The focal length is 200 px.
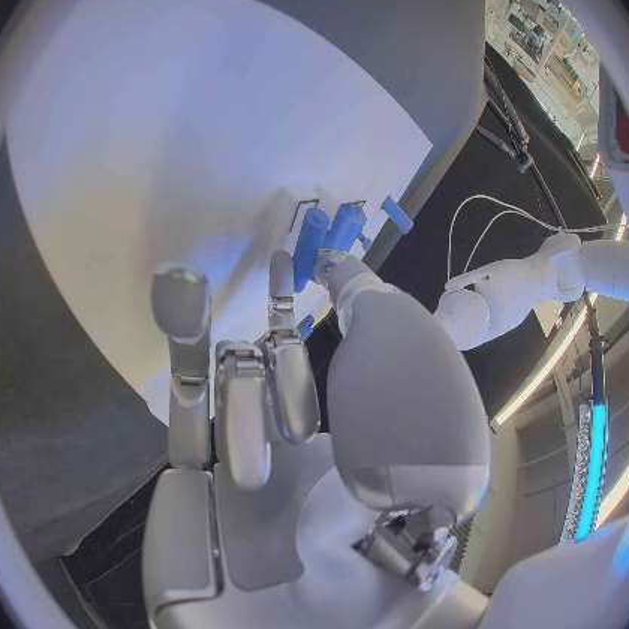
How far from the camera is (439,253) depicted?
625mm

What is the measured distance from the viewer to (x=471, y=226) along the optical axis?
52.7 centimetres

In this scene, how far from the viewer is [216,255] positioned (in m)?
0.095

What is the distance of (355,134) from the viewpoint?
10.6cm

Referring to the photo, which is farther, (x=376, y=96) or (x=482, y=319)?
(x=482, y=319)

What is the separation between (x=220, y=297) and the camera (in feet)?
0.399

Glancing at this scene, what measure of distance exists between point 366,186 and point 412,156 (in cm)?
10.0

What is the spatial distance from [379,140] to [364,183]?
0.037m

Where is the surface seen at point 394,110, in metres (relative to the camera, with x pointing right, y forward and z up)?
(0.058, 0.113, 0.121)

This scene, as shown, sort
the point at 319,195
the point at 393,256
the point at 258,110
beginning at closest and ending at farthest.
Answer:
1. the point at 258,110
2. the point at 319,195
3. the point at 393,256

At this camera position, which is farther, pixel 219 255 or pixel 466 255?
pixel 466 255

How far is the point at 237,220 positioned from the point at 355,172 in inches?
3.90

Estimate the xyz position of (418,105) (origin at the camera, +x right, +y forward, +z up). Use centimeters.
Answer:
(9.1, 12.8, 14.9)

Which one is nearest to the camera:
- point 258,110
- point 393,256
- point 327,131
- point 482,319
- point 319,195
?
point 258,110

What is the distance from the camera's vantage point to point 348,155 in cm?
11.7

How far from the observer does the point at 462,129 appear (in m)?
0.296

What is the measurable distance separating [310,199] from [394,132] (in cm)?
10.3

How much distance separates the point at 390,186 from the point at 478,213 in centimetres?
54.5

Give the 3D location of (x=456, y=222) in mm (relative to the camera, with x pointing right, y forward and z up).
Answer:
(484, 565, 256)

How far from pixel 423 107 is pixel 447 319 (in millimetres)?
258

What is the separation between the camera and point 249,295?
15.0 cm

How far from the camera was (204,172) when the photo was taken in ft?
0.199

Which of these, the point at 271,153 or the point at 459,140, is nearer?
the point at 271,153
